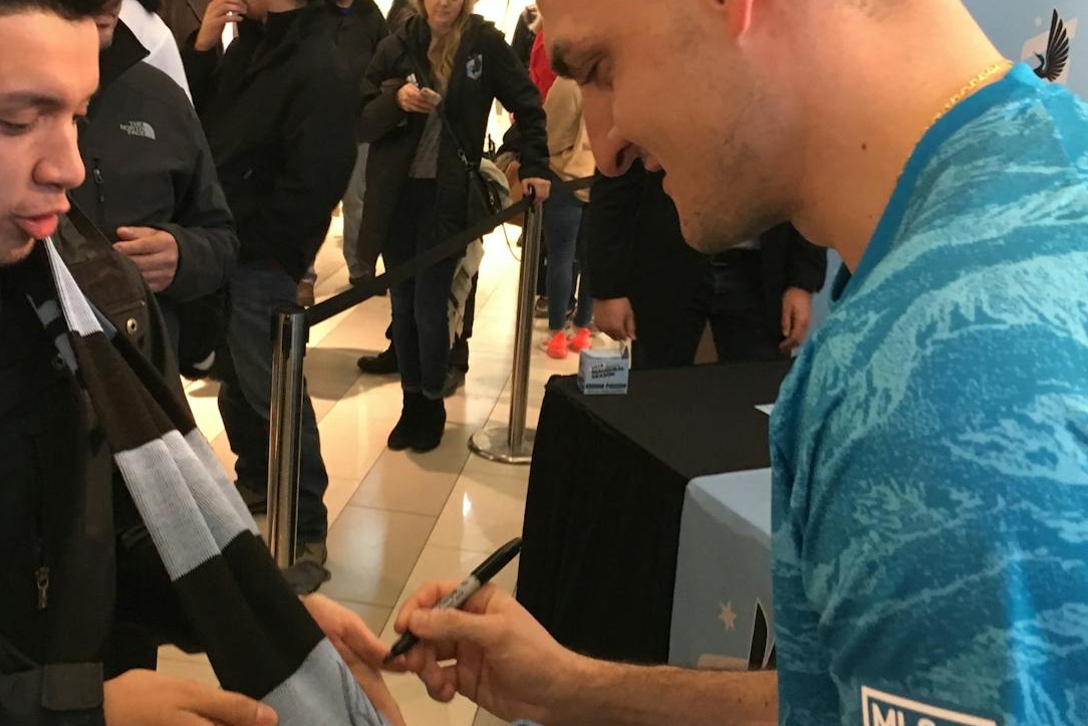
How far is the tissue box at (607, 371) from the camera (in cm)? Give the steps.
Opposite edges: (578, 371), (629, 371)
Physical size: about 11.8 cm
Size in the image = 629 - 578 = 51 px
Focal length: about 1080 px
Distance from the camera = focal length * physical size / size in the image = 1080 * 11.8 / 51 = 249.9 cm
